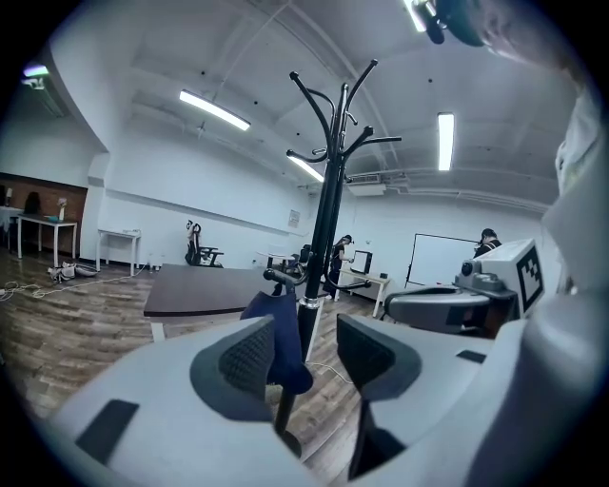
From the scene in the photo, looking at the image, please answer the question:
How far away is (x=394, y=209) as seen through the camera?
131.12 inches

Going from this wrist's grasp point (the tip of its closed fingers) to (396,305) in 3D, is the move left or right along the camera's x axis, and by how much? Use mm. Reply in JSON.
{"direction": "right", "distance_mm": 80}

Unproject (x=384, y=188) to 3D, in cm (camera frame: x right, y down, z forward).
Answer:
(193.4, -131.4, 310.2)

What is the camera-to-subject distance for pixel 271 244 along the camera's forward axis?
3.529m

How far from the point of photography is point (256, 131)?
253.7 centimetres

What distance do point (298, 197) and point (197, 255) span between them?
11.461ft

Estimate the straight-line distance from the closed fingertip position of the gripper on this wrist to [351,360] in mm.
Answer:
48

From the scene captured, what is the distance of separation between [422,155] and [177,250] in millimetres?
5584

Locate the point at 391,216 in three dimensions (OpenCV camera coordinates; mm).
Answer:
(2239, -687, 3363)

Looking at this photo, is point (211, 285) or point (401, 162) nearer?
point (211, 285)

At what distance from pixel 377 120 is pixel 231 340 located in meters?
3.077

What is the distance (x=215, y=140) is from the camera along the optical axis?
2574 mm

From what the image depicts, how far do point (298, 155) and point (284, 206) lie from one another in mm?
4142

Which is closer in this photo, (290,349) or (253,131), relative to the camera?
(290,349)

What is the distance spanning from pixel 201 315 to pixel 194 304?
69 mm

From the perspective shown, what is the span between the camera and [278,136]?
8.343 ft

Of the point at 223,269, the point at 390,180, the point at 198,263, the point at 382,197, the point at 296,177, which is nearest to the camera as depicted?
the point at 223,269

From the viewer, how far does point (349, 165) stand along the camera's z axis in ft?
11.113

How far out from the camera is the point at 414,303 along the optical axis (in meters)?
0.108

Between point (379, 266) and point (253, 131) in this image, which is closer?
point (253, 131)

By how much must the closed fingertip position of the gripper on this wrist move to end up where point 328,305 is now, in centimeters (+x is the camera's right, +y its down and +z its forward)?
(47.5, 123.5, 265.9)

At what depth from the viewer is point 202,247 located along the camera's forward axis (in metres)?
2.504

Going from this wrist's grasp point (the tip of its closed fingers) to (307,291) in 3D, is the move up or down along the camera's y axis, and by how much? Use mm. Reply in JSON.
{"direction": "down", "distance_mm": 66}

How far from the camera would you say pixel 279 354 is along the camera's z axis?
0.212 metres

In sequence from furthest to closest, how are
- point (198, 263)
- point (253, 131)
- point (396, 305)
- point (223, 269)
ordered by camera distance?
point (253, 131) → point (198, 263) → point (223, 269) → point (396, 305)

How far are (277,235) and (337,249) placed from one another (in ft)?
6.211

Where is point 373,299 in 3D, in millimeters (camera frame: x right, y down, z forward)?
(1730, 1430, 3299)
